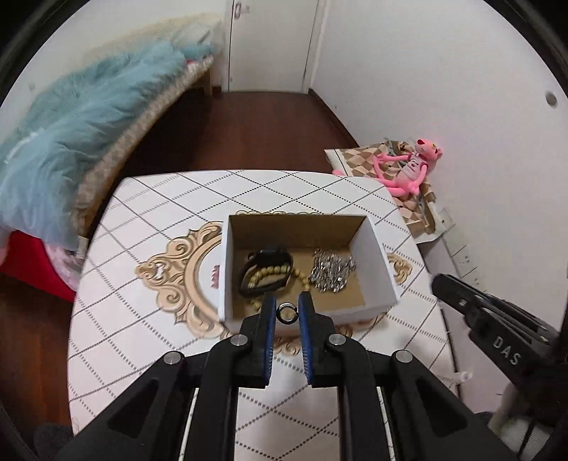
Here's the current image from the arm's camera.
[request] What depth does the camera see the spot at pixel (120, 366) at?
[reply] About 17 centimetres
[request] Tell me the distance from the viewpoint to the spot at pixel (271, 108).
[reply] About 163 centimetres
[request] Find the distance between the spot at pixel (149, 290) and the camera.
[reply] About 24 centimetres
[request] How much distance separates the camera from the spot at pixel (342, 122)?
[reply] About 143 centimetres
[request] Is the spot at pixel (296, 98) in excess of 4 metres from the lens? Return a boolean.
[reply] False
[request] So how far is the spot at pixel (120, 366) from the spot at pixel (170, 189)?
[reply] About 30 centimetres
